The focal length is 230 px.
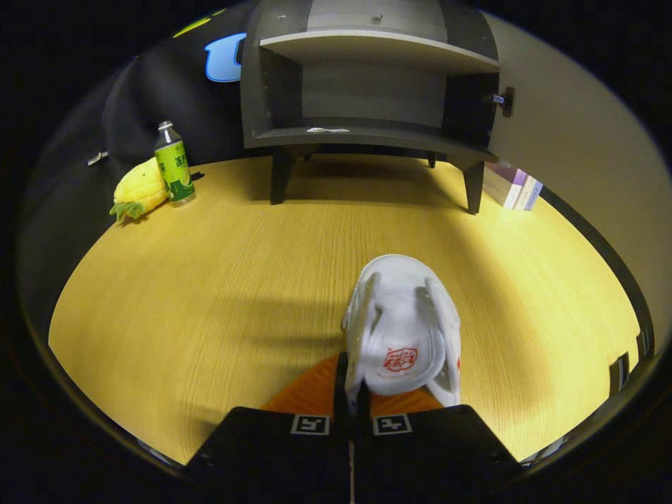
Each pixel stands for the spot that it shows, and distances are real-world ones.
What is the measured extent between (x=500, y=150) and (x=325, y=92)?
0.424 m

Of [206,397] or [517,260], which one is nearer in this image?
[206,397]

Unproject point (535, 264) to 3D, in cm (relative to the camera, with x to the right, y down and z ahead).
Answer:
(28.6, 1.7, 23.8)

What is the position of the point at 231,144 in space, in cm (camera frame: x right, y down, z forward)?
(-33.2, -38.4, 58.9)

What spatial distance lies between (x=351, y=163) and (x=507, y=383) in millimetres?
523

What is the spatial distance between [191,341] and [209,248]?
0.477 ft

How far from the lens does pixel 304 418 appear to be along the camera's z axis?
0.064 m

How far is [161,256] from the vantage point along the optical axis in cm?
26.6

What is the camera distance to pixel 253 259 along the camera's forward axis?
256mm

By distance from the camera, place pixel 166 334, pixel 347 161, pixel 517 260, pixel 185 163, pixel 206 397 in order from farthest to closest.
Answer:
pixel 347 161 → pixel 185 163 → pixel 517 260 → pixel 166 334 → pixel 206 397

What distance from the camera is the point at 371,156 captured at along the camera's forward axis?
0.529m

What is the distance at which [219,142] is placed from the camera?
0.579 metres

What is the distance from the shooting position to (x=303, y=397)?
0.286 feet

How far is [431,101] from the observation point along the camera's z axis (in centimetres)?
40.4

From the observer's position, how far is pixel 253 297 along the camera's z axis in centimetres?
21.5

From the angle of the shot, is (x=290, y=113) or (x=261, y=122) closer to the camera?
(x=261, y=122)

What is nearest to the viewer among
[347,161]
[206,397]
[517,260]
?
[206,397]

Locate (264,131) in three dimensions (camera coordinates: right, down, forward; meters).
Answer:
(-0.113, -0.211, 0.296)

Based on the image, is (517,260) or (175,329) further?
(517,260)

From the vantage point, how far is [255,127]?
0.863 ft

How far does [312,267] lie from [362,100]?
0.480 metres

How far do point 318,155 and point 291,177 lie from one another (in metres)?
0.167

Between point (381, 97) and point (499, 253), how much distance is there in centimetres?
47.2
